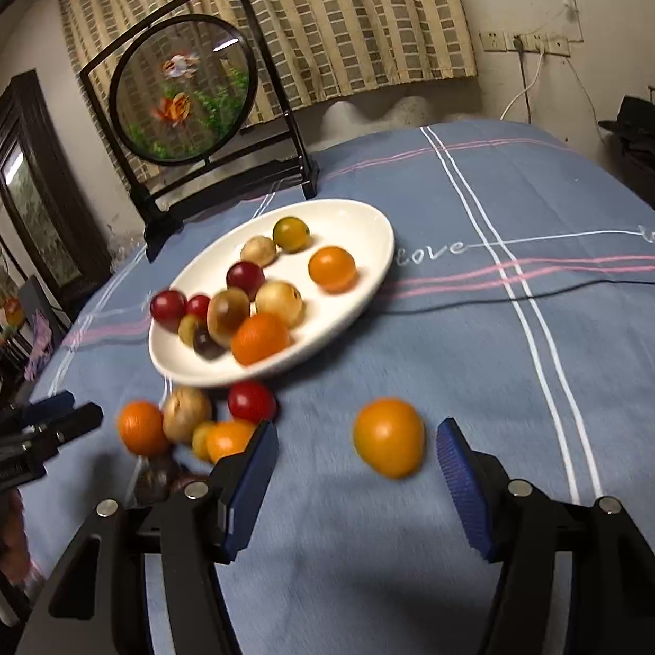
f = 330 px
**Question:** Hey, how wide's the orange-yellow fruit at (389, 436)?
**Answer:** Best guess: 0.036 meters.

**Question:** depth check: the orange-yellow fruit at (389, 436) vs the white plate, which is farther
**Answer:** The white plate is farther.

